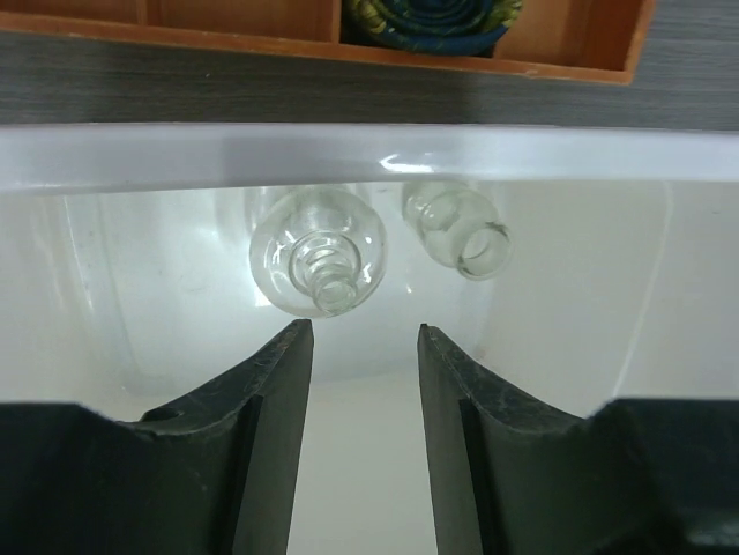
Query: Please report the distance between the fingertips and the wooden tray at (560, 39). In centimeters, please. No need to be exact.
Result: 24 centimeters
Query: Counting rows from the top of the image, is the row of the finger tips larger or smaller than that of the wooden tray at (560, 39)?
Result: Larger
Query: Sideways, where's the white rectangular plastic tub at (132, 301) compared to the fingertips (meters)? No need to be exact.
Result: Left 0.15 meters
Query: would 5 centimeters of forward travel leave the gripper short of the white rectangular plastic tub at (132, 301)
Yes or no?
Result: Yes
